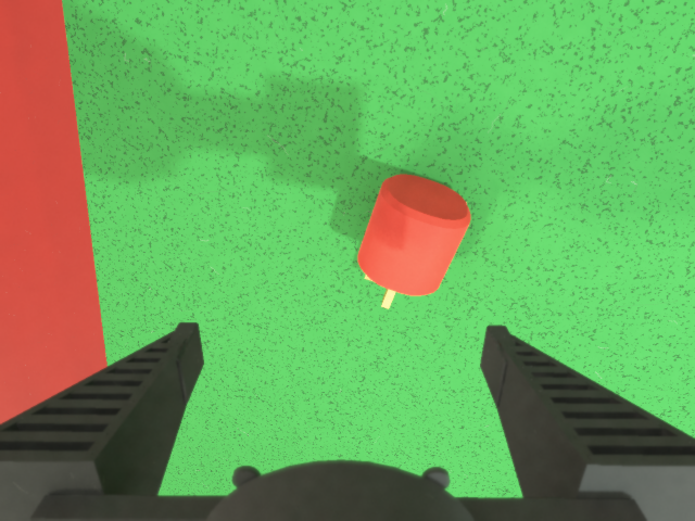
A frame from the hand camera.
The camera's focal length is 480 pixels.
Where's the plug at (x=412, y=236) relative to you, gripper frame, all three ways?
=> 30 mm right, 12 mm up and 63 mm forward
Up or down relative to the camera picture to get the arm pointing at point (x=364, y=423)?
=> down
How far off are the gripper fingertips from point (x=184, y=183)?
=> 159 mm
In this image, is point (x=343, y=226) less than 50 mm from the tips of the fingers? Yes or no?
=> no
